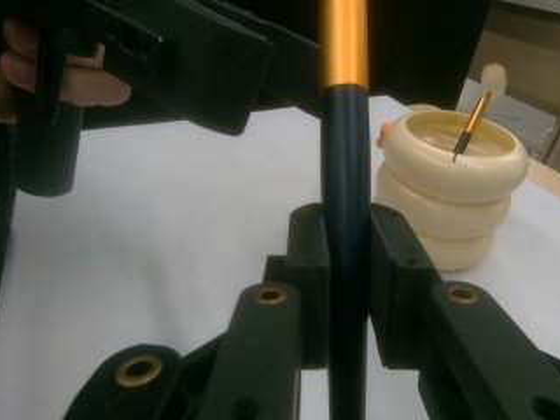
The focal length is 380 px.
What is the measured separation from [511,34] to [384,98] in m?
1.23

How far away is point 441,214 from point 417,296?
19.9cm

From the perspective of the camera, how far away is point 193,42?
78 millimetres

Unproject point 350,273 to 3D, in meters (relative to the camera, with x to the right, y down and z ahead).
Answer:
(0.016, 0.014, 0.085)

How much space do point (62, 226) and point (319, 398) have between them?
24.3 centimetres

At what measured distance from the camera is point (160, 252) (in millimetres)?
298

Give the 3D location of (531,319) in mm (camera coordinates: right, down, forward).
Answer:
(175, 76, 251)

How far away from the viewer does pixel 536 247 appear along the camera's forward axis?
309mm

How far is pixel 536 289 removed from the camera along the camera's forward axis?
10.73 inches

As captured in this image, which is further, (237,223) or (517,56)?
(517,56)

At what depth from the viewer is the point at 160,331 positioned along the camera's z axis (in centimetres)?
24.2

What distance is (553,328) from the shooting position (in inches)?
9.62

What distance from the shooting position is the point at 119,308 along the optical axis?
0.837 feet

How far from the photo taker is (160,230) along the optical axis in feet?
1.04

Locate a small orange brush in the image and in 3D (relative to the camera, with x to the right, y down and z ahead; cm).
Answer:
(478, 116), at (15.0, -7.1, 27.6)

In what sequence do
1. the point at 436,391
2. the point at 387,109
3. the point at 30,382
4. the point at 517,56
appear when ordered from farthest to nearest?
1. the point at 517,56
2. the point at 387,109
3. the point at 30,382
4. the point at 436,391

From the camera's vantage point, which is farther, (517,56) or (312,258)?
(517,56)

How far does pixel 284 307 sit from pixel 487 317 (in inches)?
1.31
